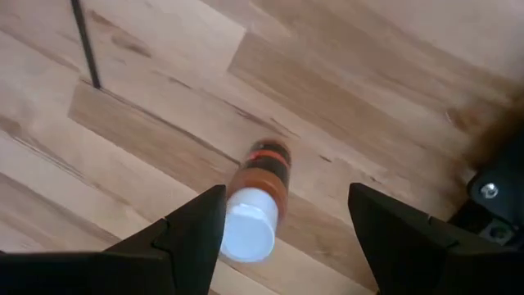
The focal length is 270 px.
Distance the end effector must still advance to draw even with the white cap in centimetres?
0.6 cm
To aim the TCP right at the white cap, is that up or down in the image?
Down
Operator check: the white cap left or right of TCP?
Left
